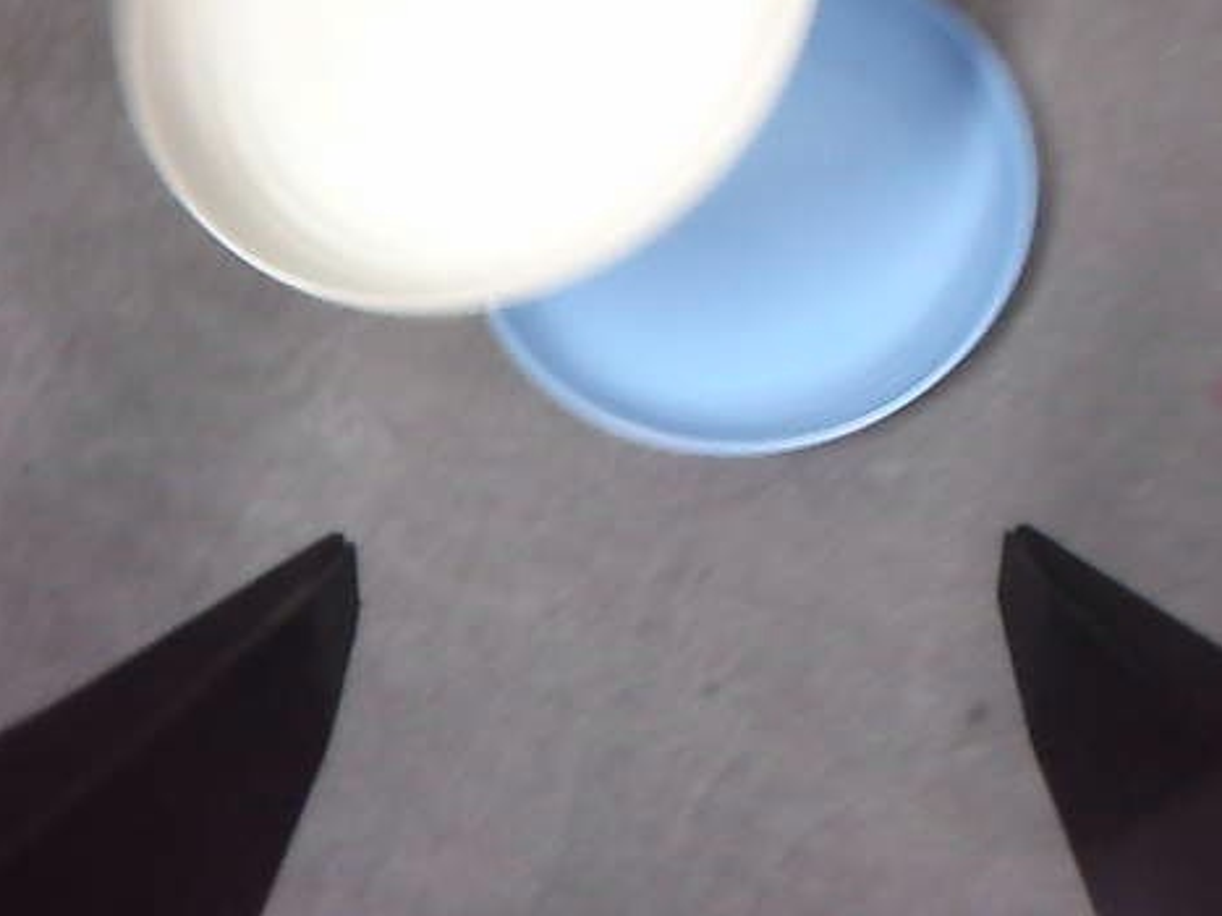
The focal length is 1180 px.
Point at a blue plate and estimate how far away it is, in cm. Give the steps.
Position in the image: (856, 252)
Edge pixels: (633, 437), (995, 53)
Size in the image = √((995 − 633)² + (437 − 53)²) = 528 px
Actual size ≈ 19.1 cm
Distance = focal length × actual size ÷ size in the image = 1180 × 19.1 ÷ 528 = 42.7 cm
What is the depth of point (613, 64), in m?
0.305
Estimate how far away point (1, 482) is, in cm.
42.7
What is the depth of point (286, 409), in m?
0.427
